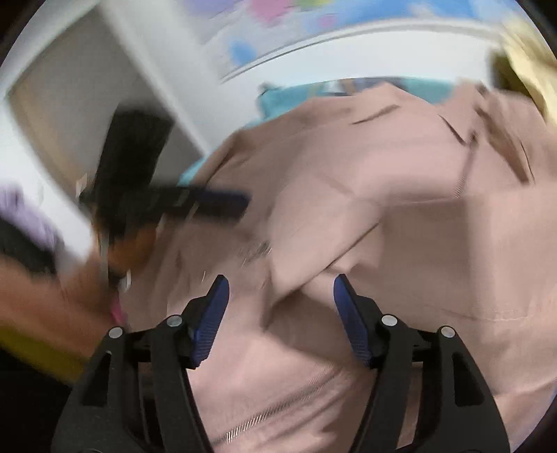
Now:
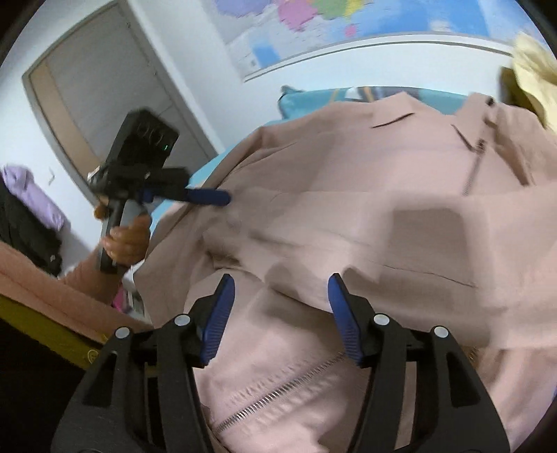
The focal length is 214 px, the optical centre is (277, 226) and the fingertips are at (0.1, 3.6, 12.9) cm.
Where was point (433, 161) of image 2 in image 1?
[420, 155]
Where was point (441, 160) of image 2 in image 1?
[429, 154]
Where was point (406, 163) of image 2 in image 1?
[392, 161]
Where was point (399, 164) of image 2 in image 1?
[385, 163]
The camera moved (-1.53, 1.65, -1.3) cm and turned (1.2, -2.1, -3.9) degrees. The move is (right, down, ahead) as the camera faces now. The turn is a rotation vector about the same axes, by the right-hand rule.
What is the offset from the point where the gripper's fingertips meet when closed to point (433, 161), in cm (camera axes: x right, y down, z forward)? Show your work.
Same point in image 1: (420, 155)
Lens distortion: too large to triangulate
Depth ≈ 18.9 cm
Right of the camera ≈ 17.8 cm
Down from the camera ≈ -7.5 cm
Offset = (right, down, depth) - fingertips = (17.8, -7.5, 18.9) - (0.1, 3.6, 12.9) = (17.7, -11.1, 6.0) cm
If I closed now, would that point be between the fingertips? no
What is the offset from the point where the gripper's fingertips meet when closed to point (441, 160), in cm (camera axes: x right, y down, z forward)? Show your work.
Same point in image 1: (429, 154)
Lens distortion: too large to triangulate
Depth ≈ 18.3 cm
Right of the camera ≈ 18.8 cm
Down from the camera ≈ -7.6 cm
Offset = (right, down, depth) - fingertips = (18.8, -7.6, 18.3) - (0.1, 3.6, 12.9) = (18.7, -11.2, 5.4) cm
If I closed now, would that point be between the fingertips? no
